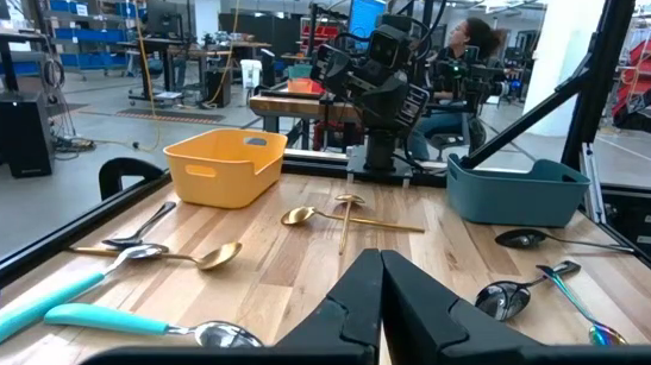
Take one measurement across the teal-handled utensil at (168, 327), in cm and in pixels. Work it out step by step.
True size ≈ 18.7 cm
Endpoints: (47, 312), (258, 339)
Size in pixels = √((258 − 47)² + (339 − 312)²) = 213 px
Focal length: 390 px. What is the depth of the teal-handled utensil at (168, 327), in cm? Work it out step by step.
Distance = focal length × true size ÷ size in pixels = 390 × 18.7 ÷ 213 = 34.2 cm
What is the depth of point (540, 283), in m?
0.457
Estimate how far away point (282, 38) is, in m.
4.807
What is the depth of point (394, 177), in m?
0.750
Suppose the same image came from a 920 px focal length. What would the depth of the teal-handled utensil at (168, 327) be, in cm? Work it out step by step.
Distance = focal length × true size ÷ size in pixels = 920 × 18.7 ÷ 213 = 80.8 cm
